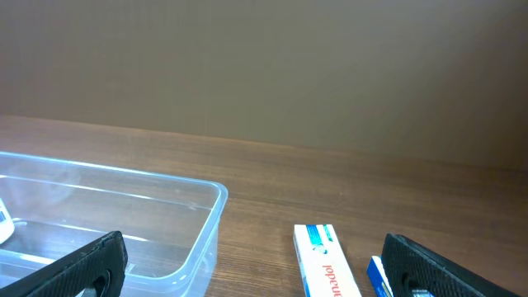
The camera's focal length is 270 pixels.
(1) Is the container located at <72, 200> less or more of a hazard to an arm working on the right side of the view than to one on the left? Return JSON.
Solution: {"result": "less"}
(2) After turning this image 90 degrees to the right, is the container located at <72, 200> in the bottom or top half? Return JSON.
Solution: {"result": "top"}
